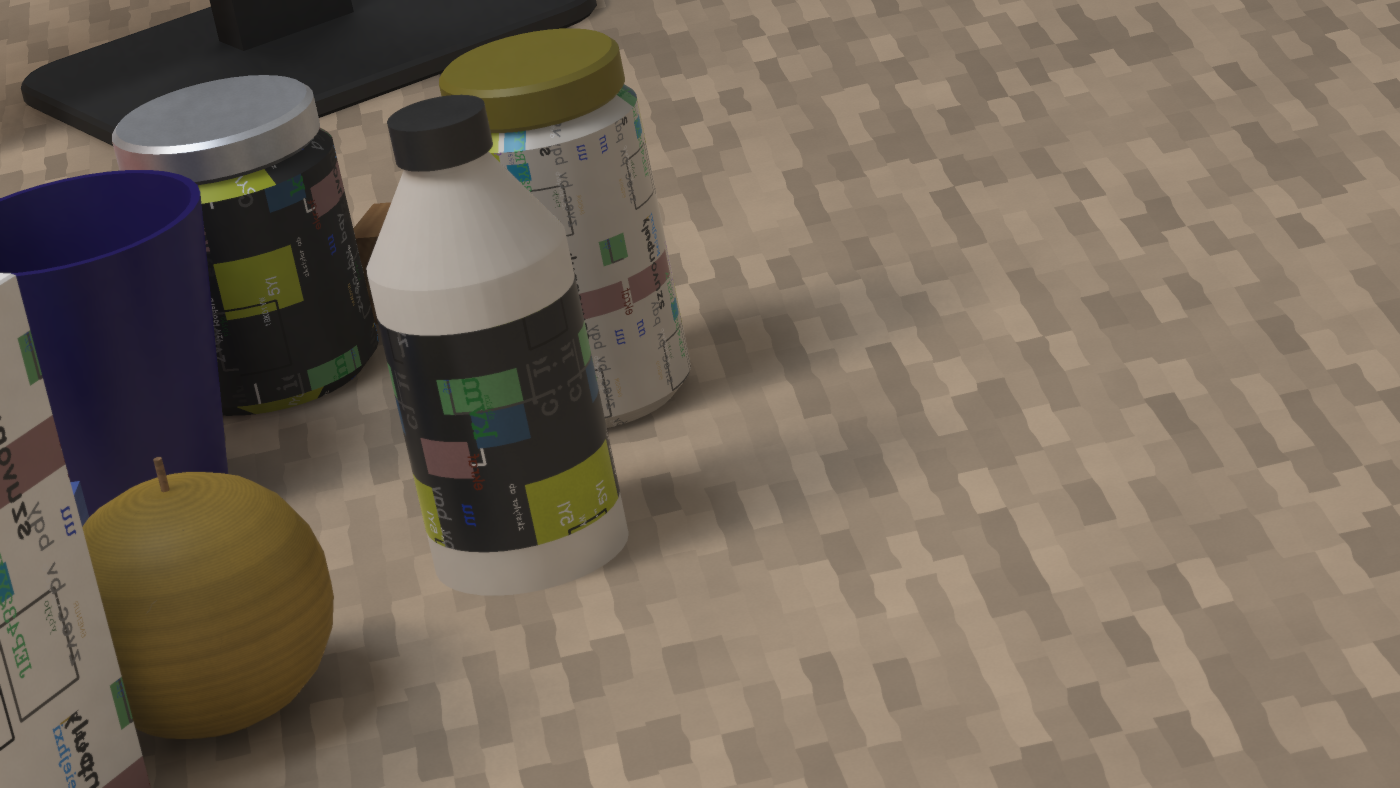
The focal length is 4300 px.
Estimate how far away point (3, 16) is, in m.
2.024
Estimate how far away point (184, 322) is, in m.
1.399
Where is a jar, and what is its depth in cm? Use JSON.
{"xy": [264, 234], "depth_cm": 147.1}
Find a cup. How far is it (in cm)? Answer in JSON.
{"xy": [120, 323], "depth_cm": 138.1}
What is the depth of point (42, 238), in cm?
144.9
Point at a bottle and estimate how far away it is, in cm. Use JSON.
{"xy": [490, 364], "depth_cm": 129.4}
